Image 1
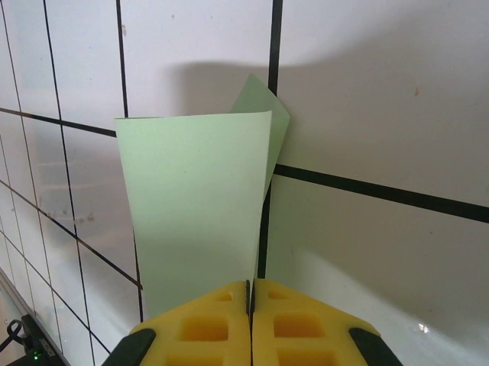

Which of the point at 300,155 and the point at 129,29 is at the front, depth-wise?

point at 300,155

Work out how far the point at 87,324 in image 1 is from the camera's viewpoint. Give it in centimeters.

29.1

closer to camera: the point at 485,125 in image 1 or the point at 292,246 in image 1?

point at 485,125 in image 1

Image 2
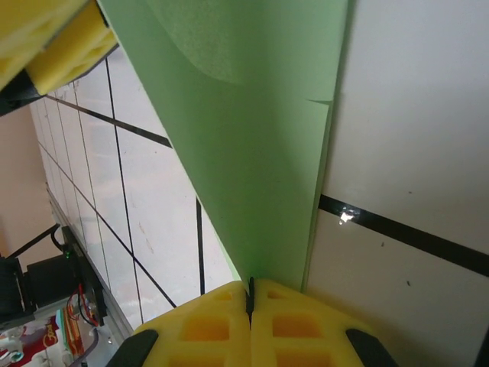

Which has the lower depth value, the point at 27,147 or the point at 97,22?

point at 97,22

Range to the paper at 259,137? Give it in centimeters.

8.0

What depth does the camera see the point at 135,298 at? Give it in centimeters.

25.1

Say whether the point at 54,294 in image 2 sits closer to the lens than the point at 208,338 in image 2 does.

No

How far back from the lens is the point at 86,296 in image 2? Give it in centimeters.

41.5

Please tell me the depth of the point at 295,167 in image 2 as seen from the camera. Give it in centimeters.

7.7

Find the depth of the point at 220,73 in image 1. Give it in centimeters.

12.0

